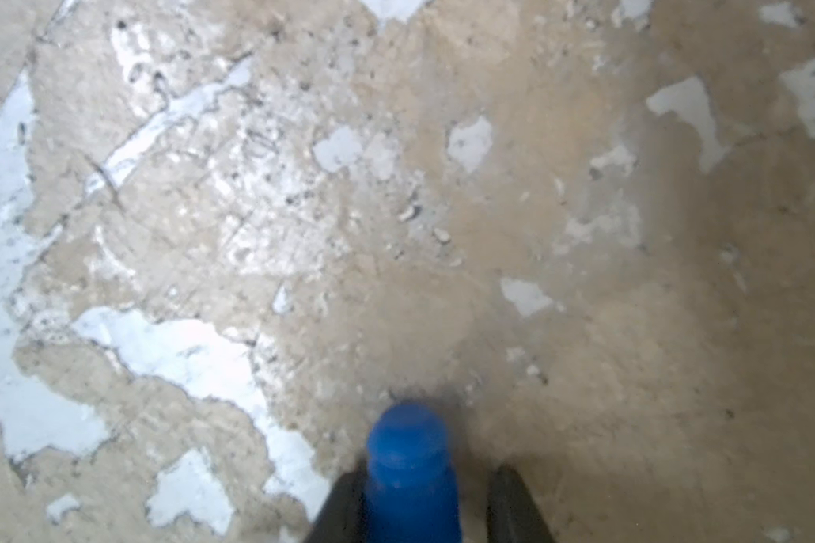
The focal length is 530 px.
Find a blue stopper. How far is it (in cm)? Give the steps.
Pixel: (410, 478)
Endpoints: (364, 491), (457, 488)
Apparent size = √((457 - 364)² + (491 - 488)²) = 93 px
Real size ≈ 1.5 cm
Depth = focal length × real size / apparent size = 530 × 1.5 / 93 = 8.5 cm
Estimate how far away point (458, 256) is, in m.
0.091
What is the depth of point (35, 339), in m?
0.093
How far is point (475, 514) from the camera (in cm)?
9.8
